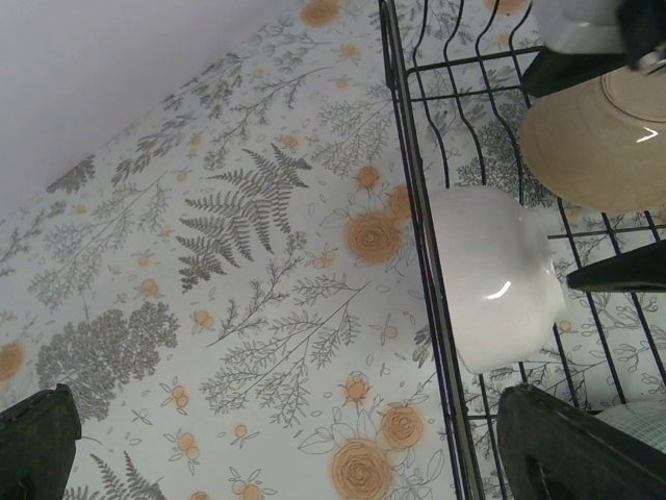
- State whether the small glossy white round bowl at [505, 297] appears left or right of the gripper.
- Right
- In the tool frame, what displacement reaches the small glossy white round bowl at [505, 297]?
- 0.104 m right, 0.038 m down, 0.111 m forward
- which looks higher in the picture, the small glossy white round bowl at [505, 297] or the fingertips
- The small glossy white round bowl at [505, 297]
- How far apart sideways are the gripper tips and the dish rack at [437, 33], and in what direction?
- 0.149 m right
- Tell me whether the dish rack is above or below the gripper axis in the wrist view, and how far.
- 0.077 m up
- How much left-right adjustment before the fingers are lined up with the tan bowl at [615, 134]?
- 0.205 m right
